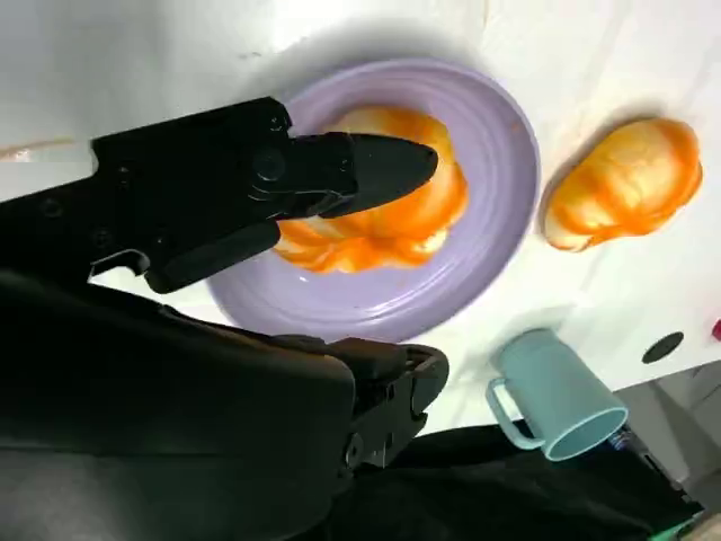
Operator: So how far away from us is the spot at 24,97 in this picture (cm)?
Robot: 17.7cm
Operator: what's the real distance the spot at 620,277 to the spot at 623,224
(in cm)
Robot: 13.7cm
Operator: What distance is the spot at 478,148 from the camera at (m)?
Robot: 0.251m
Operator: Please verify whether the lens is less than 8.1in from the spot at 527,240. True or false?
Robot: False
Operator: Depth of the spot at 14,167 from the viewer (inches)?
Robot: 7.5in
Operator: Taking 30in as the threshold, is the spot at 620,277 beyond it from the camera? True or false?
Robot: False
